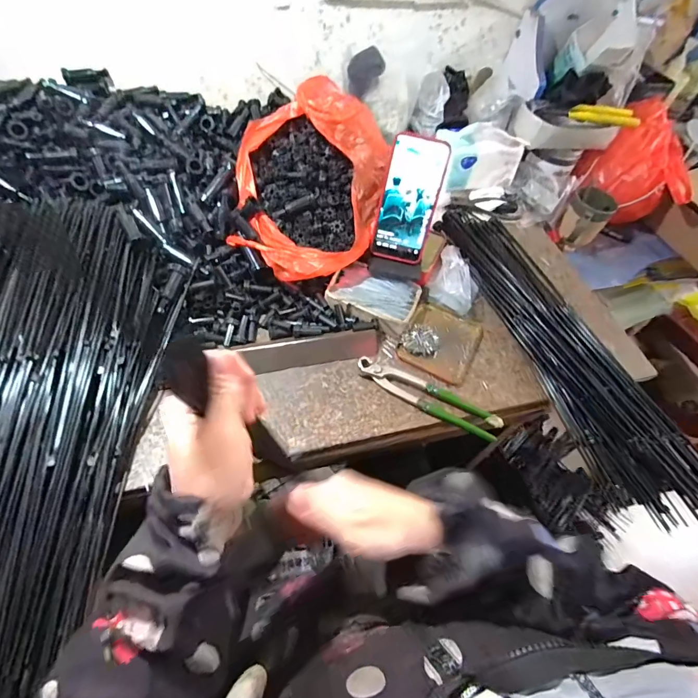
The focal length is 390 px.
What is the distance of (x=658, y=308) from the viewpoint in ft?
3.217

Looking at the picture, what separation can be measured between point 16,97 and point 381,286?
0.633m

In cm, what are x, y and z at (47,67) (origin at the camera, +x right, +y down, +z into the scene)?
(-48.1, -45.0, 62.9)

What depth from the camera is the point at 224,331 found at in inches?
21.25

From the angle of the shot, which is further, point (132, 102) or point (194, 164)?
point (132, 102)

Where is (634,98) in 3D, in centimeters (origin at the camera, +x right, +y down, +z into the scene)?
(59.9, -52.7, 82.8)

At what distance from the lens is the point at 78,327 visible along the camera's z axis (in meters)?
0.456

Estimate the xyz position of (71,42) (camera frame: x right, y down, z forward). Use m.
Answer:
(-0.432, -0.476, 0.612)

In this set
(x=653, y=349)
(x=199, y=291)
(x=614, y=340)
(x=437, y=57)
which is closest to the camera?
(x=199, y=291)

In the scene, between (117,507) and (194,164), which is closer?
(117,507)

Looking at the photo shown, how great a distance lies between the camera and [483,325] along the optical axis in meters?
0.619

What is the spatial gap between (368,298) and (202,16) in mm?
532

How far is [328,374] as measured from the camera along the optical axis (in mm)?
534

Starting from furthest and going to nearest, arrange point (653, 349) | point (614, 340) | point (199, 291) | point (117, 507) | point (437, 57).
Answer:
point (653, 349)
point (437, 57)
point (614, 340)
point (199, 291)
point (117, 507)

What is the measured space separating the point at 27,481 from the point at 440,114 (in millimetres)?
817

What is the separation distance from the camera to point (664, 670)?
19.5cm

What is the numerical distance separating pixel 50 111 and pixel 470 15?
0.746m

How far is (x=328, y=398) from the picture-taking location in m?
0.515

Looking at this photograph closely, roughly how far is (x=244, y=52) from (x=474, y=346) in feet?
2.109

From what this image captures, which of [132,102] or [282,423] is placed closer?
[282,423]

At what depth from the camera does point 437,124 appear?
2.433 ft

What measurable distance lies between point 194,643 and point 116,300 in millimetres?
398

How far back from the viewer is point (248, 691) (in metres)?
0.245
